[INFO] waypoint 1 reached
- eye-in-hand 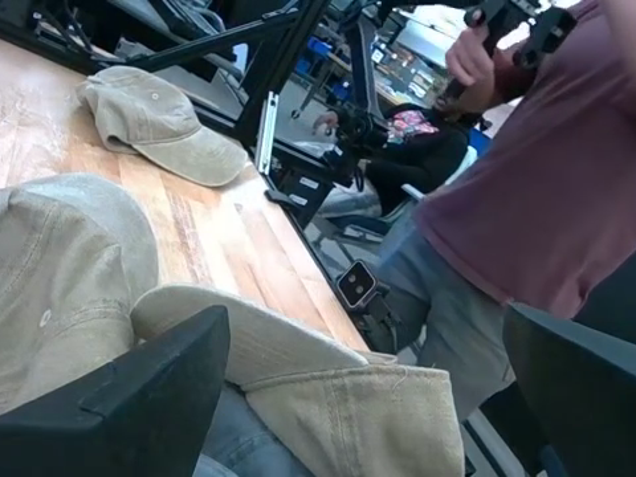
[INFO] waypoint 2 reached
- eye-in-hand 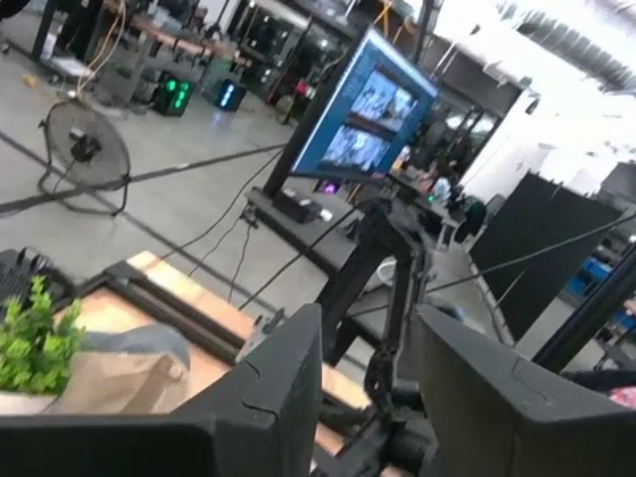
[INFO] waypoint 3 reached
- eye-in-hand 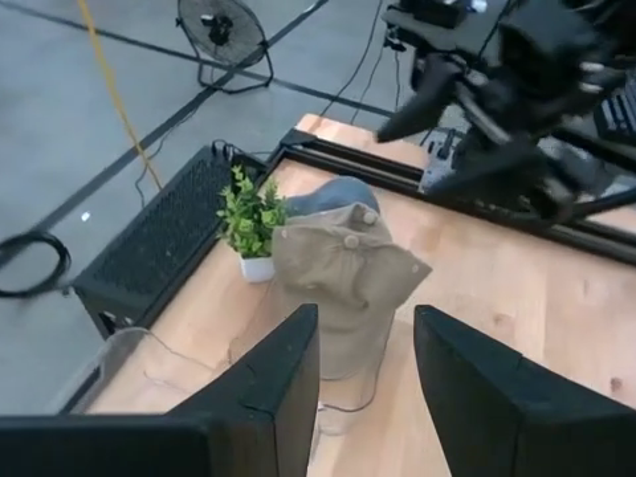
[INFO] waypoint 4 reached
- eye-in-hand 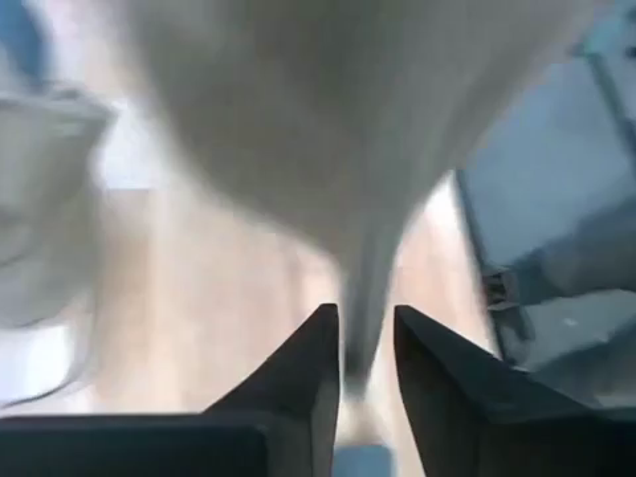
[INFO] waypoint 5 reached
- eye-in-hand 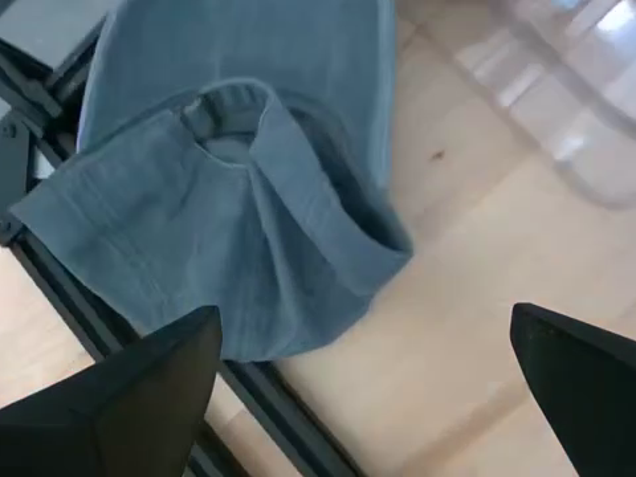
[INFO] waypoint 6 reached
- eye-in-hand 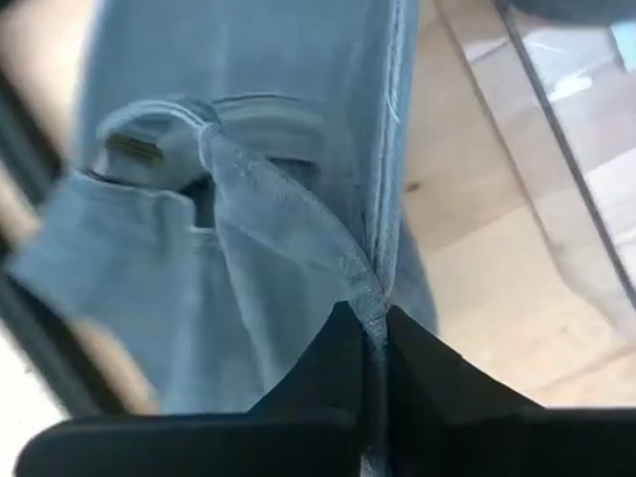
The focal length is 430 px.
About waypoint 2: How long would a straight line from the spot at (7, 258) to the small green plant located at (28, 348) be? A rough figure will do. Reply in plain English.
The distance from the spot at (7, 258) to the small green plant located at (28, 348) is 32 inches.
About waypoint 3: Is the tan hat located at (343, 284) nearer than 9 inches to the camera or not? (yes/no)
no
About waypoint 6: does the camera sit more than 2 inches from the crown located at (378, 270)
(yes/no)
yes
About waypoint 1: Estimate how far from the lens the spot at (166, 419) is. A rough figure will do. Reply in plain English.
The camera sees the spot at (166, 419) at a depth of 3 inches.
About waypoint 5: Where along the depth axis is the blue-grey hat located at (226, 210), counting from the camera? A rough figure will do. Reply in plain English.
The picture puts the blue-grey hat located at (226, 210) at a depth of 9 inches.
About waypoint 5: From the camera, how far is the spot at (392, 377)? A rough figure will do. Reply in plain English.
Measured from the camera, the spot at (392, 377) is 9 inches away.
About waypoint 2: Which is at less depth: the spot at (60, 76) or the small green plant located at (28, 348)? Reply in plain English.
Between the spot at (60, 76) and the small green plant located at (28, 348), the one closer to the camera is the small green plant located at (28, 348).
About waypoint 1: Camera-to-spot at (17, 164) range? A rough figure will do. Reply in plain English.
The camera is separated from the spot at (17, 164) by 14 inches.
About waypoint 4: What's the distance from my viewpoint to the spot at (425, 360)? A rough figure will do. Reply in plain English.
The picture puts the spot at (425, 360) at a depth of 3 inches.
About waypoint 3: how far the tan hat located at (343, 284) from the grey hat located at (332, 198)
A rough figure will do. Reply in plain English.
Measured point to point, the tan hat located at (343, 284) and the grey hat located at (332, 198) are 11 inches apart.
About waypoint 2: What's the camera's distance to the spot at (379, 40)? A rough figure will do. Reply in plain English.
The distance from the camera to the spot at (379, 40) is 42 inches.
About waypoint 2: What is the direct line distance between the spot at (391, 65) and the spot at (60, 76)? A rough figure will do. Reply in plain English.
The straight-line distance between the spot at (391, 65) and the spot at (60, 76) is 158 inches.
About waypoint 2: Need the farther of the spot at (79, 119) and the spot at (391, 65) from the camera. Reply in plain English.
In terms of distance to the camera, between the spot at (79, 119) and the spot at (391, 65) the larger belongs to the spot at (79, 119).
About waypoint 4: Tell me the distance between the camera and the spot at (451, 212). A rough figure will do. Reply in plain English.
The picture puts the spot at (451, 212) at a depth of 21 inches.
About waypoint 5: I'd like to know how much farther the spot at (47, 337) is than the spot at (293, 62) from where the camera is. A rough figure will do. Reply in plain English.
Along the optical axis, the spot at (47, 337) is offset behind the spot at (293, 62) by 2 inches.
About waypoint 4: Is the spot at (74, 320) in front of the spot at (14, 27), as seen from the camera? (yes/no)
yes
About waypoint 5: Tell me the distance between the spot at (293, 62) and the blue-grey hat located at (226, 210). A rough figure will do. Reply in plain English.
Straight-line distance, the spot at (293, 62) to the blue-grey hat located at (226, 210): 3 inches.
